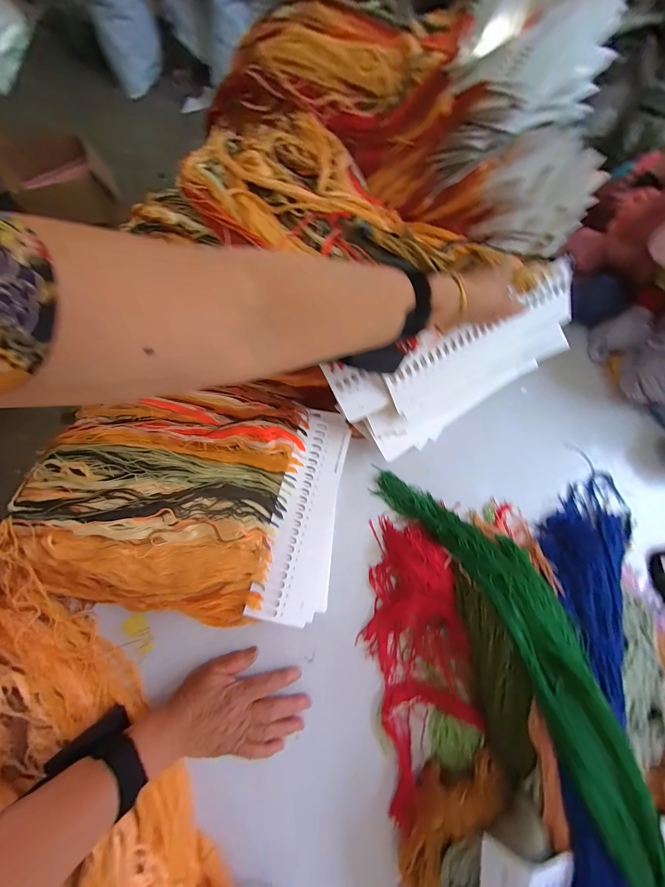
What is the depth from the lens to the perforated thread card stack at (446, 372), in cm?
41.0
